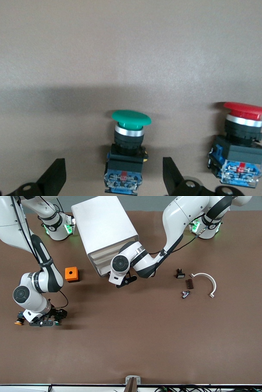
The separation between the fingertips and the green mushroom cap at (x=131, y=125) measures 4.1cm.
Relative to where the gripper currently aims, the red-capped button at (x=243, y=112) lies 11.9cm right and 5.0cm up.
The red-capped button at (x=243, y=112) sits 15.1cm from the camera.
